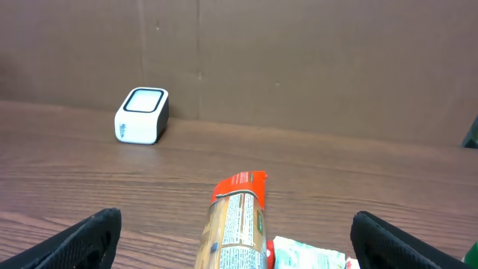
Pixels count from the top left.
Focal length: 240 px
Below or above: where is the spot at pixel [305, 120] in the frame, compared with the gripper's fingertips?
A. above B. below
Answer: A
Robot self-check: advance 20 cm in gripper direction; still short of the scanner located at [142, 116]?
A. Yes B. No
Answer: A
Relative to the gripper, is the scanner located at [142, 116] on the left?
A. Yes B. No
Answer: A
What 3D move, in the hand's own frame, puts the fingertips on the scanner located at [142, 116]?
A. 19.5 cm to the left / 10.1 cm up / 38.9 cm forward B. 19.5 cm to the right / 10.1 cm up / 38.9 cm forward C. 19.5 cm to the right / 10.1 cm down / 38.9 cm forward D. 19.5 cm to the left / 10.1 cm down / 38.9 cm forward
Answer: D
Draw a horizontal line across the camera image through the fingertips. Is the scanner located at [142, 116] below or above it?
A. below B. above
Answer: B
